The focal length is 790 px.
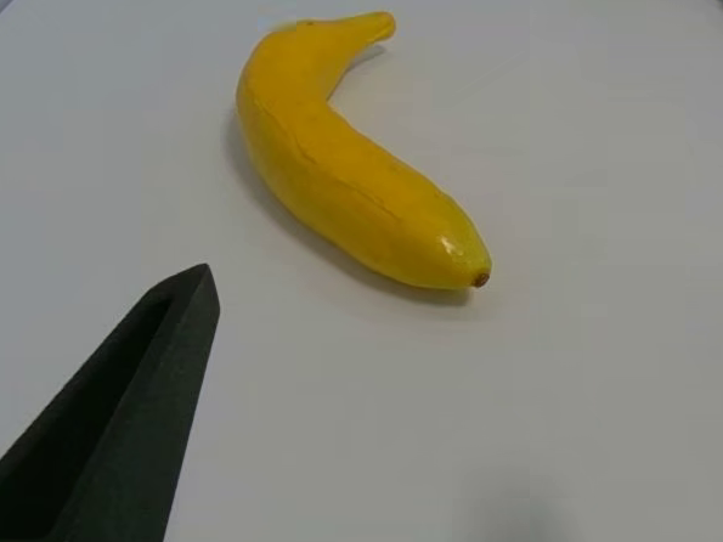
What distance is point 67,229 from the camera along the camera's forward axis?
1.030 feet

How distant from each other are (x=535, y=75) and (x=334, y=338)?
0.601 feet

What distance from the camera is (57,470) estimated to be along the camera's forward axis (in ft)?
0.285

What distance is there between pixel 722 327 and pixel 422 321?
96 millimetres

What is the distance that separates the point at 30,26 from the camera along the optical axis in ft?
1.528

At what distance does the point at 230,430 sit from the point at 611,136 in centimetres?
19.8

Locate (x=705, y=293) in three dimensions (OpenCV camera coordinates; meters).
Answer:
(0.113, 0.007, 0.247)

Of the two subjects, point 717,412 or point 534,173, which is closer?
point 717,412

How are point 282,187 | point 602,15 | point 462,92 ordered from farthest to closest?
point 602,15 > point 462,92 > point 282,187

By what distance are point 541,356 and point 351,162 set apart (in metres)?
0.094

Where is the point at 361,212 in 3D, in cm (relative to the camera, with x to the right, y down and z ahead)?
(0.1, -1.9, 26.5)

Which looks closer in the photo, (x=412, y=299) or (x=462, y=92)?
(x=412, y=299)

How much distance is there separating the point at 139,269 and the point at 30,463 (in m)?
0.211

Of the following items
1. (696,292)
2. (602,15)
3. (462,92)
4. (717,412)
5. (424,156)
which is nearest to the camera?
(717,412)

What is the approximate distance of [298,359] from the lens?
0.816 feet

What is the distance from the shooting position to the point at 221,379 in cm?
24.7

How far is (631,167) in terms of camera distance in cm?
30.4

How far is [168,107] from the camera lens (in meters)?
0.378

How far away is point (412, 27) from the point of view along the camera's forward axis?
1.370 feet

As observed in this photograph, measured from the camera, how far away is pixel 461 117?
345mm

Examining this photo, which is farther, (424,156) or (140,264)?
(424,156)

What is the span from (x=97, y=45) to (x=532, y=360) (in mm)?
311

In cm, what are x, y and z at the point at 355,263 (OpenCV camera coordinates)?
(-0.1, -0.2, 27.9)
